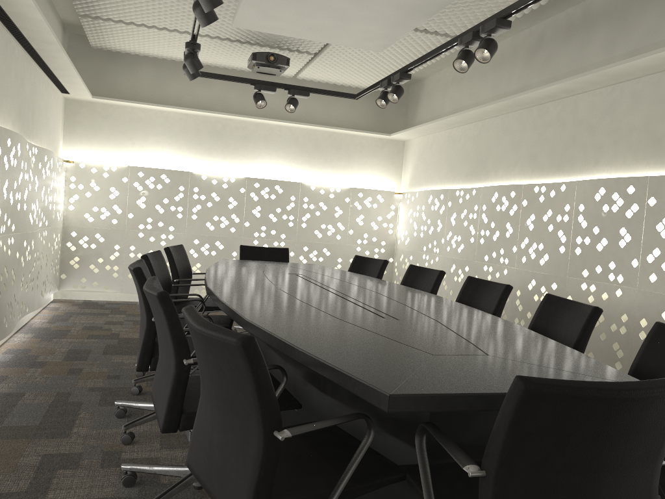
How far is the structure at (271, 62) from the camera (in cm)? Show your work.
Endpoints: (247, 59), (289, 66)
Real size ≈ 36.6 cm
Size in pixels = √((289 - 247)² + (66 - 59)²) = 43 px
Focal length ≈ 580 px
Depth = focal length · real size / size in pixels = 580 · 36.6 / 43 = 493.7 cm
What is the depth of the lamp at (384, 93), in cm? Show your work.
Endpoints: (388, 77), (380, 108)
Real size ≈ 23.2 cm
Size in pixels = √((388 - 380)² + (108 - 77)²) = 32 px
Depth = focal length · real size / size in pixels = 580 · 23.2 / 32 = 420.5 cm
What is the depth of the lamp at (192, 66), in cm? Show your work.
Endpoints: (191, 51), (191, 81)
Real size ≈ 20.2 cm
Size in pixels = 81 - 51 = 30 px
Depth = focal length · real size / size in pixels = 580 · 20.2 / 30 = 390.5 cm
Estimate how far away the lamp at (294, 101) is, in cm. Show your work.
Endpoints: (288, 94), (309, 94)
Real size ≈ 17.9 cm
Size in pixels = 309 - 288 = 21 px
Depth = focal length · real size / size in pixels = 580 · 17.9 / 21 = 494.4 cm
